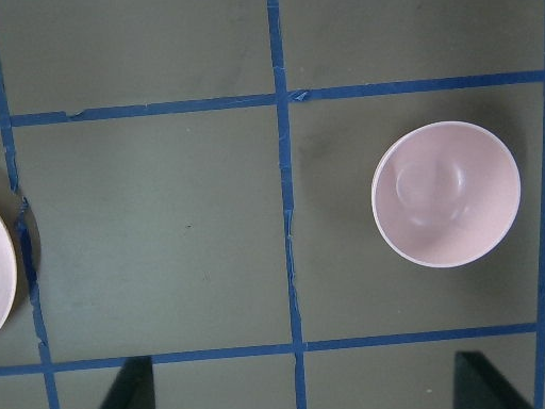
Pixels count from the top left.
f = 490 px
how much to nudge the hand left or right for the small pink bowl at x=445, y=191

Right by 0.146 m

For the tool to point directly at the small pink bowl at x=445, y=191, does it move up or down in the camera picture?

Up

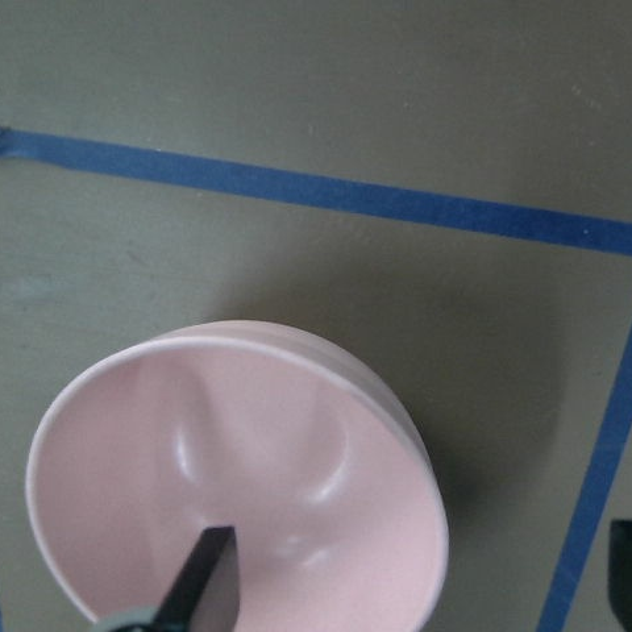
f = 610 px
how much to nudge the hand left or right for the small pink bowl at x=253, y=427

Left by 0.055 m

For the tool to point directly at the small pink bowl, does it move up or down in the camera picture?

Up

